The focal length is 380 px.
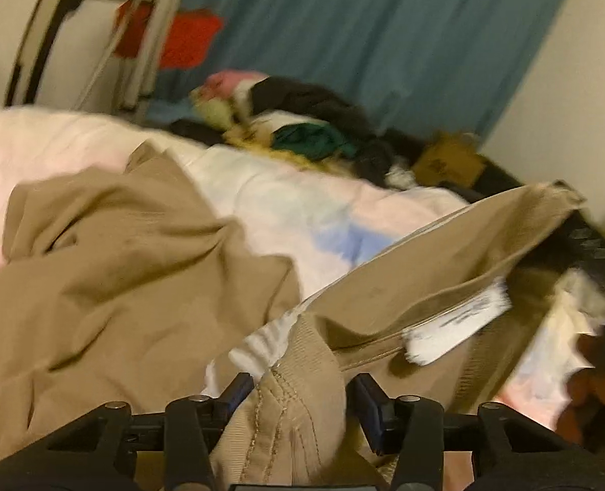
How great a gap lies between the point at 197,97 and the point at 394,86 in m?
0.878

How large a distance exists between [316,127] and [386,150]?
1.057 ft

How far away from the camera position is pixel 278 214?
0.491m

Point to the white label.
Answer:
[458,327]

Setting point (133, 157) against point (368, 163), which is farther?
point (368, 163)

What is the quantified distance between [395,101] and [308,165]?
688 mm

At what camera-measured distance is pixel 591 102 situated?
4.523 ft

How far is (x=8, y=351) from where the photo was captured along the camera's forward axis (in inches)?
6.82

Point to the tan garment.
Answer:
(133, 287)

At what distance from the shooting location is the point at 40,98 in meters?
1.266

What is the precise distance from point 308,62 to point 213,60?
40.0 centimetres

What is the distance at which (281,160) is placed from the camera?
47.19 inches

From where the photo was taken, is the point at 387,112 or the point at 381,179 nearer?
the point at 381,179

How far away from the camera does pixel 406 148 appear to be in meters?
1.836

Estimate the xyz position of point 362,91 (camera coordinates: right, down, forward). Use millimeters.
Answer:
(262, -703, 1608)

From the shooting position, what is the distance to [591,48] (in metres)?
1.360

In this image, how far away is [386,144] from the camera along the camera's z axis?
142.2 centimetres

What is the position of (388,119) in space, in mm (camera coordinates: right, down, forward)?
(394, -598, 1692)

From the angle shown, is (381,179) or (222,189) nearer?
(222,189)
